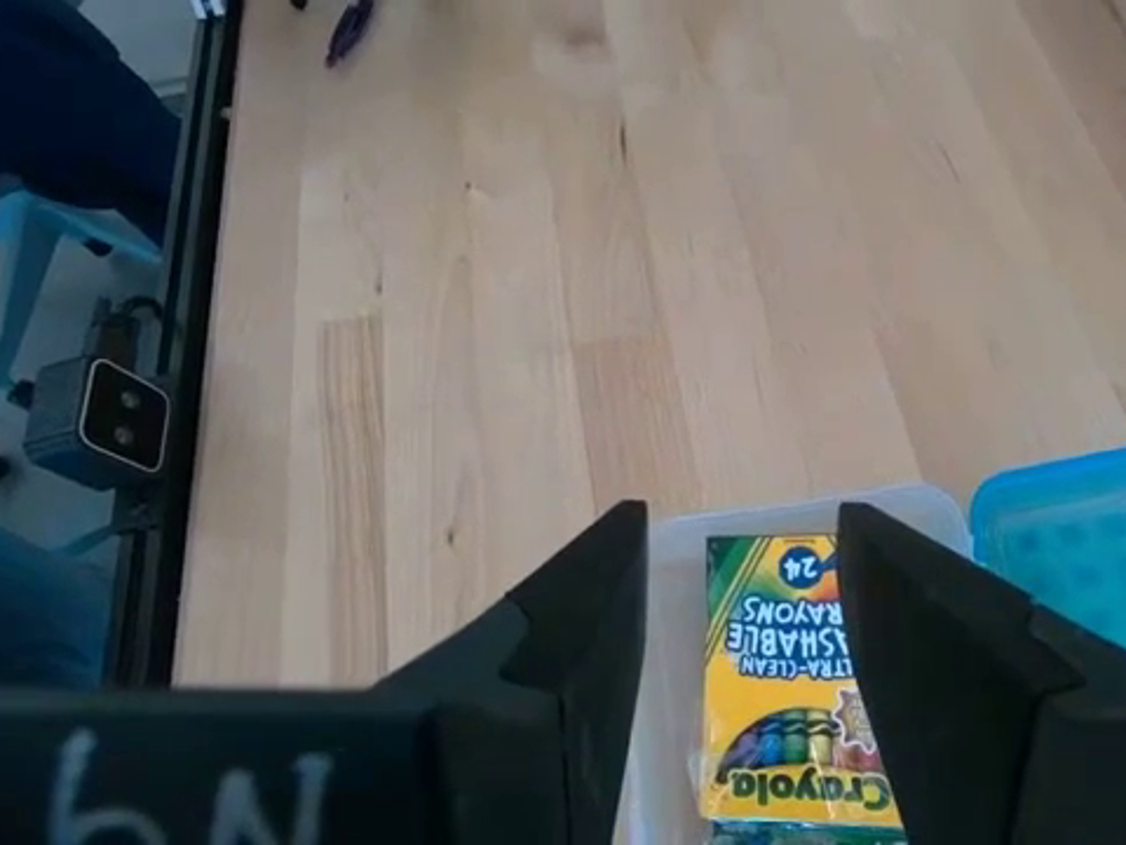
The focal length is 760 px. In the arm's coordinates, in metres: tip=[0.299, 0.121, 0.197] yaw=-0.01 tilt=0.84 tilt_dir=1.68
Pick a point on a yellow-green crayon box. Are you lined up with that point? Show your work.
Yellow-green crayon box: pixel (796, 681)
Going straight down, the gripper lands at: (762, 703)
Gap right in the image ≈ 0.012 m
Gap up in the image ≈ 0.007 m
Image right, in the arm's axes = (cos(yaw), sin(yaw)) = (cos(-0.01), sin(-0.01)) = (1.000, -0.010)
Image up, in the arm's axes = (-sin(yaw), cos(yaw)) = (0.010, 1.000)
Move = gap right * image right + gap up * image up = 0.012 * (1.000, -0.010) + 0.007 * (0.010, 1.000) = (0.012, 0.007) m
Target = tip + move = (0.299, 0.121) + (0.012, 0.007) = (0.311, 0.128) m
Length of the move = sqrt(0.012^2 + 0.007^2) = 0.014 m
Lined up (within 0.02 m)? 0.014 < 0.02, so yes
